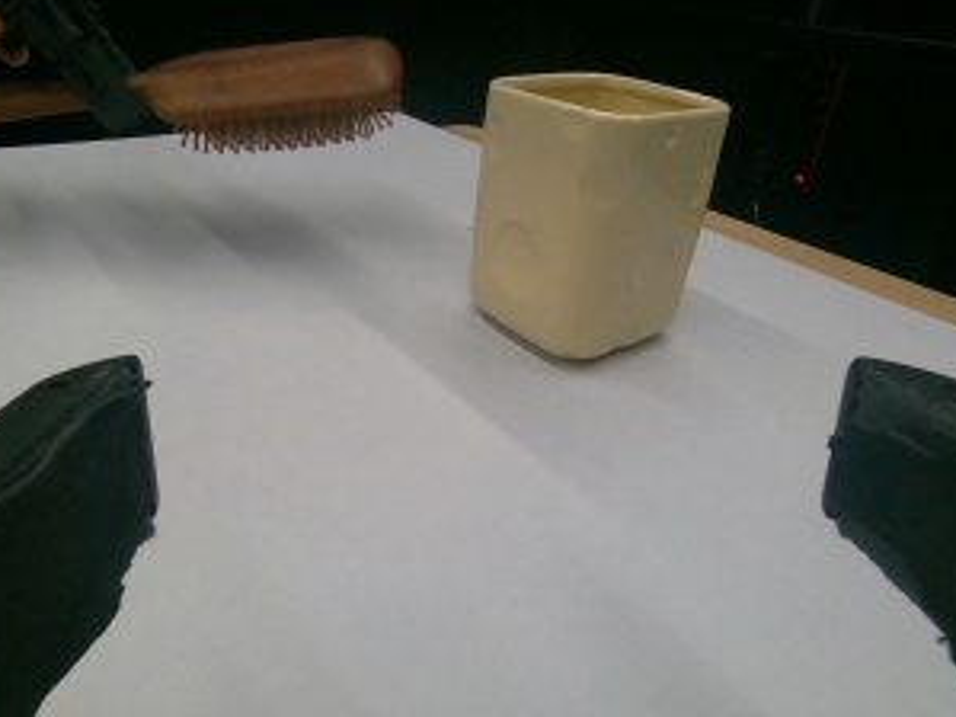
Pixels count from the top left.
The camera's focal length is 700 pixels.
In image coordinates, is the cream-coloured square cup near (599, 145) located right or left of the brush near (276, 97)? Format: JSON
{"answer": "right"}
With an aperture of 0.22 m, is the gripper too narrow for the cream-coloured square cup near (599, 145)? Format: JSON
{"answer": false}
